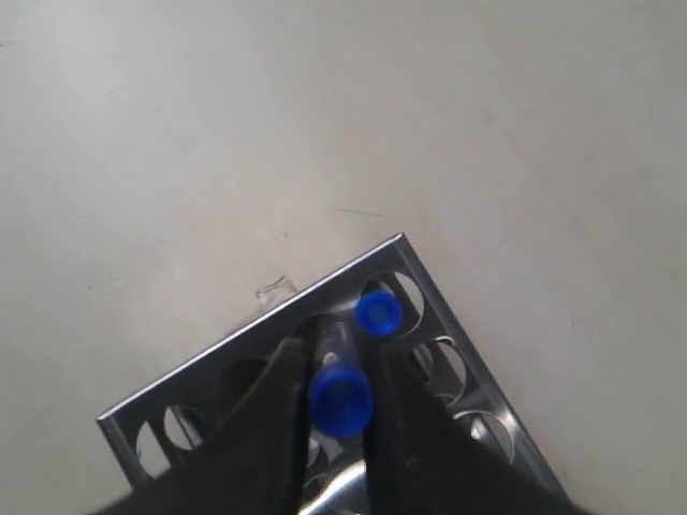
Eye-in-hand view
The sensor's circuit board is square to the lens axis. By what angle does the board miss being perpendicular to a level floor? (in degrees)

81 degrees.

